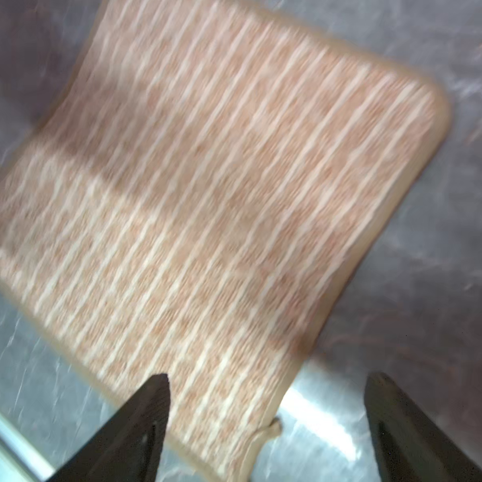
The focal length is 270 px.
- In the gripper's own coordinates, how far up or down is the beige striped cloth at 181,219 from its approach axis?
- 1.9 centimetres up
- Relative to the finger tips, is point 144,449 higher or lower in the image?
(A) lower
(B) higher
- A
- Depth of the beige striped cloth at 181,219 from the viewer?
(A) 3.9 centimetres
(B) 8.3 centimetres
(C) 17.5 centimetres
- C
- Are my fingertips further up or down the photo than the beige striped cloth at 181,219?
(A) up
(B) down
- B
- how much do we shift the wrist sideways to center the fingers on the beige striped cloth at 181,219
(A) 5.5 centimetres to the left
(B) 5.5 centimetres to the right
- A
